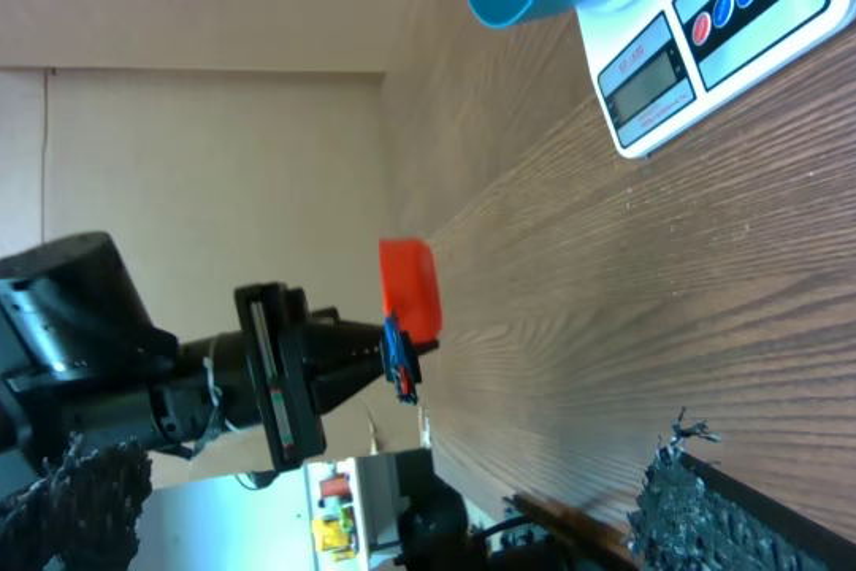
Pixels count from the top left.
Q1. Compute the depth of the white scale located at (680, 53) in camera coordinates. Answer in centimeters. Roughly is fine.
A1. Approximately 28 centimeters.

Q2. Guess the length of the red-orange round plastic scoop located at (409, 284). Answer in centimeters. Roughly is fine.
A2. Approximately 6 centimeters.

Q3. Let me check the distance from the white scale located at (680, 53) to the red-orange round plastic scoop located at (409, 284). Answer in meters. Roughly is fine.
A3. Approximately 0.20 meters.

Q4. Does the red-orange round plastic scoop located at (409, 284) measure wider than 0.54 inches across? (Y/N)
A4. Y.

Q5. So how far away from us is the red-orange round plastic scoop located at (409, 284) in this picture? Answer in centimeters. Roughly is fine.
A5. Approximately 27 centimeters.

